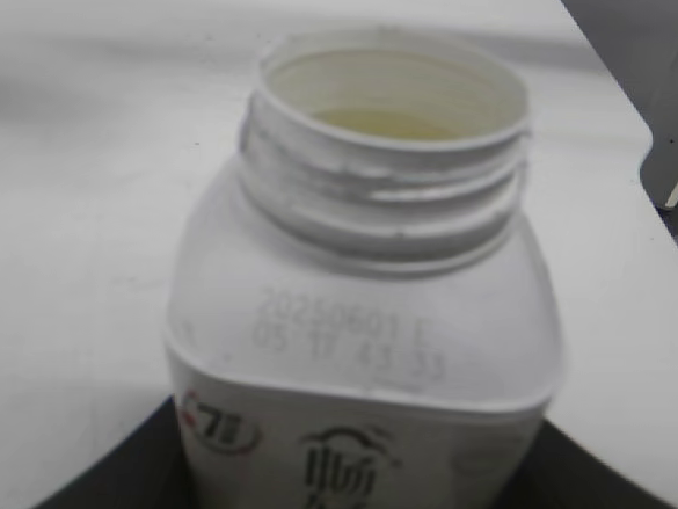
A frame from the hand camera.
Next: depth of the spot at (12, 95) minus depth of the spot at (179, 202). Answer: It's 4.5 centimeters farther away.
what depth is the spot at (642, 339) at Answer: It's roughly 19.1 centimeters from the lens.
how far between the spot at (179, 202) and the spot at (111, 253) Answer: 3.5 centimeters
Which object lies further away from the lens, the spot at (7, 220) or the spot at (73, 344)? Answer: The more distant is the spot at (7, 220).
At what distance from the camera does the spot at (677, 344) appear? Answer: It's roughly 19.0 centimeters from the lens.
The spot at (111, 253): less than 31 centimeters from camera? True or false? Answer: True
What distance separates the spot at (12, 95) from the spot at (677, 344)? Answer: Somewhere around 29.0 centimeters.
